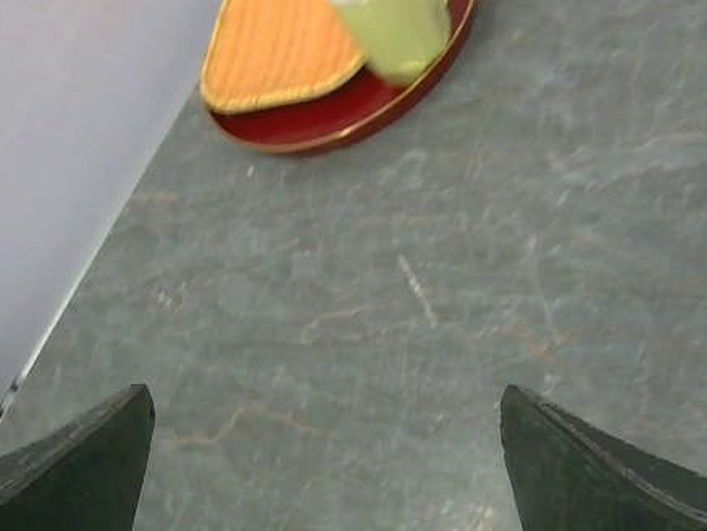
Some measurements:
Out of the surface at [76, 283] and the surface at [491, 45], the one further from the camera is the surface at [76, 283].
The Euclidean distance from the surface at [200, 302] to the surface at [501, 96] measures 31.5 cm.
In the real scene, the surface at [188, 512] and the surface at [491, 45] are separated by 46.2 cm, point to point.
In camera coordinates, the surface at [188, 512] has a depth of 47.9 cm.
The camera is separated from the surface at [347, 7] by 48.6 cm.
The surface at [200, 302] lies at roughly 57.4 cm from the camera.
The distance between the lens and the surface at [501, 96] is 53.0 cm.
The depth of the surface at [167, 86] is 78.5 cm.
